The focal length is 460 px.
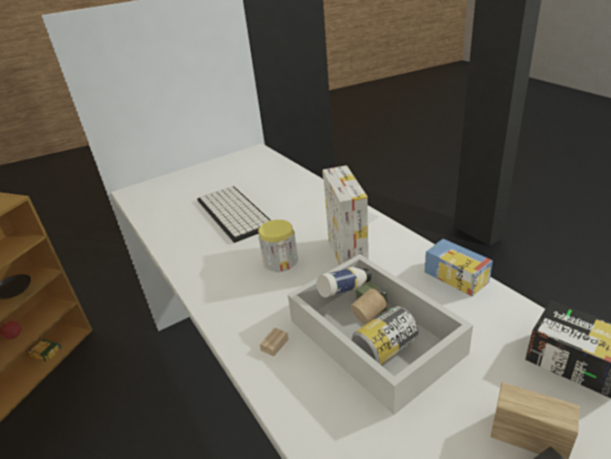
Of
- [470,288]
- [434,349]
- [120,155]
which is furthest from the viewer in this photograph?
[120,155]

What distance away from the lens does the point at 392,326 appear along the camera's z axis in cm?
84.2

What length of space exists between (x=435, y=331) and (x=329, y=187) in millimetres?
392

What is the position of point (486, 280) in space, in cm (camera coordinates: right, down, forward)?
(40.0, 11.3, 101.4)

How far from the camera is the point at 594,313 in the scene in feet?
5.906

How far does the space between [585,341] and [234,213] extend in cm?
93.1

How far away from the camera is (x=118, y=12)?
4.559 ft

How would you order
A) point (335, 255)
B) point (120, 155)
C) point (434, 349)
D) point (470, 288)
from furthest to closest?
point (120, 155)
point (335, 255)
point (470, 288)
point (434, 349)

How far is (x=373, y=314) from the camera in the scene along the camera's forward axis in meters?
0.868

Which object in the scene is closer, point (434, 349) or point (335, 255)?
point (434, 349)

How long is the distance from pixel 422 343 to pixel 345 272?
20.2cm

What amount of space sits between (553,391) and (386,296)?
0.349 meters

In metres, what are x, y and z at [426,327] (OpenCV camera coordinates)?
(0.242, 0.195, 0.918)

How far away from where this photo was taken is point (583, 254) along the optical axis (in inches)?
83.03

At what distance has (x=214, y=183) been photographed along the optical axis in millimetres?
1582

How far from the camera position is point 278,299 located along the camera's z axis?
1048 mm

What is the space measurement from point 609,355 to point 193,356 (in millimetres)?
1451

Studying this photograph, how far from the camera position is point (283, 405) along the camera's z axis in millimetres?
809

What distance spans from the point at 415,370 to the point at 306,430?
20.5 centimetres

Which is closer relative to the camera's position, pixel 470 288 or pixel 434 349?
pixel 434 349

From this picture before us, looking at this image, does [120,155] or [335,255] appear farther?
[120,155]

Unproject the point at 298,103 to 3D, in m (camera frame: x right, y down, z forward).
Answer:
(-0.031, -0.569, 2.086)

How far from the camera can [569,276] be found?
1994 millimetres
